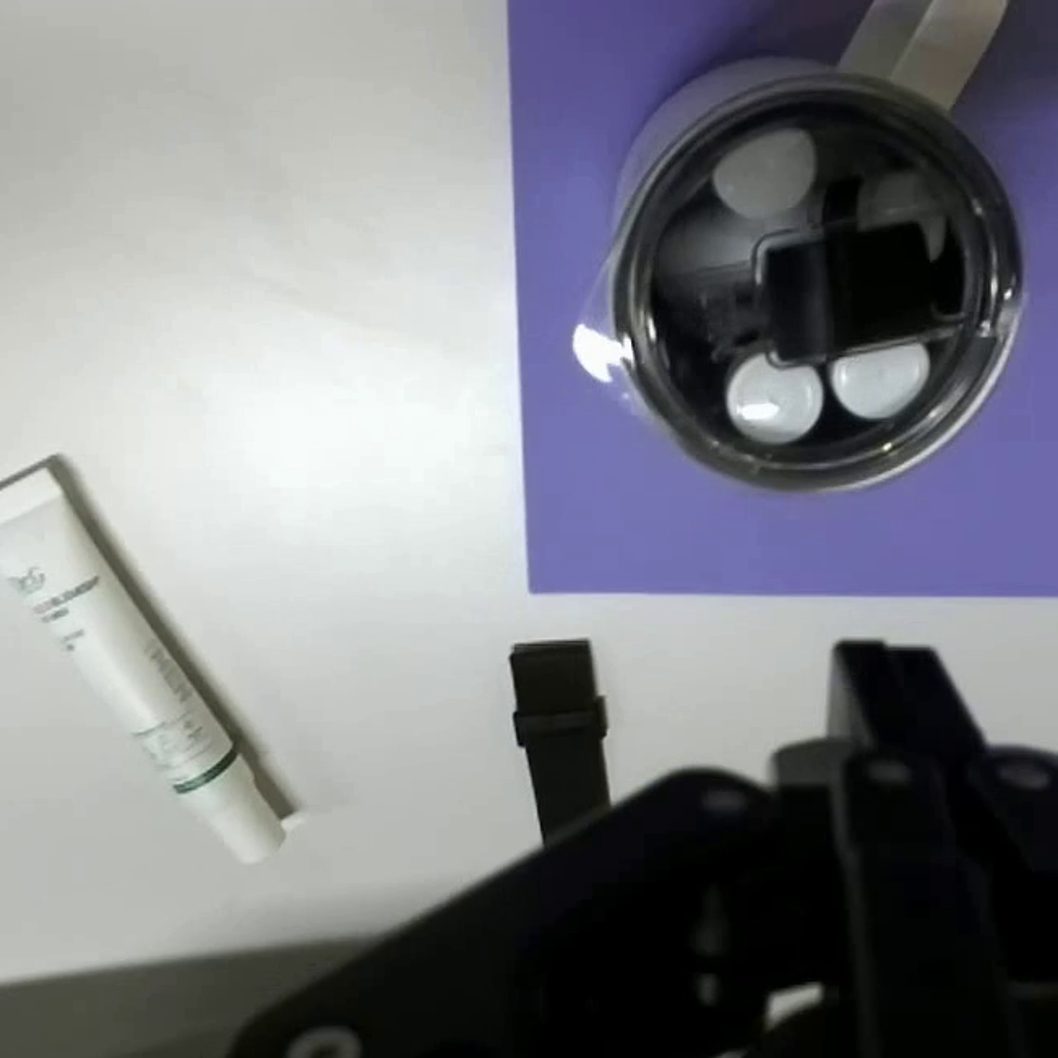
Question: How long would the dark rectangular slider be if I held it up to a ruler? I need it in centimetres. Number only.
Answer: 3.6

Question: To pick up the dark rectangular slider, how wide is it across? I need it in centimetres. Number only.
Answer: 2.4

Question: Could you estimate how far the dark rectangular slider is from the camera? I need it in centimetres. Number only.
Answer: 24.7

